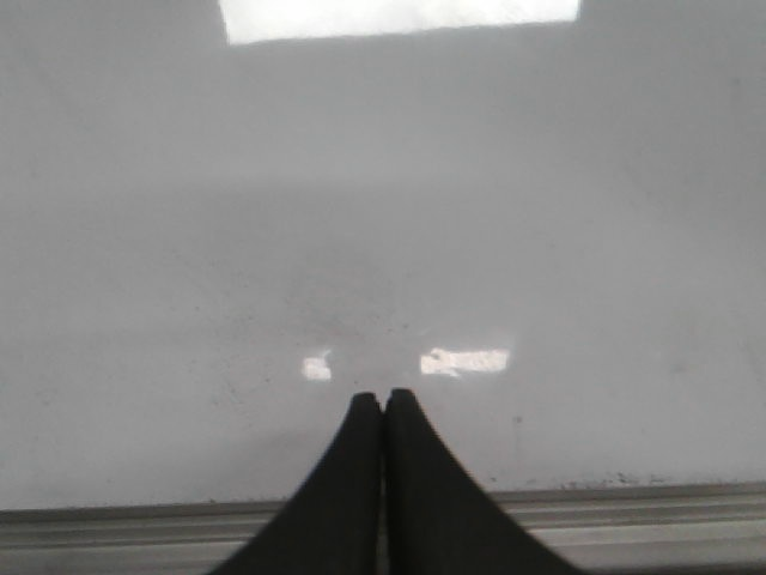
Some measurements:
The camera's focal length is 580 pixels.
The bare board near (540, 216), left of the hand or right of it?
Right
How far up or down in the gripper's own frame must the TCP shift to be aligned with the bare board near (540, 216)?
Up by 0.033 metres
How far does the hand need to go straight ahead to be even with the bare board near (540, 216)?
Roughly 0.045 metres
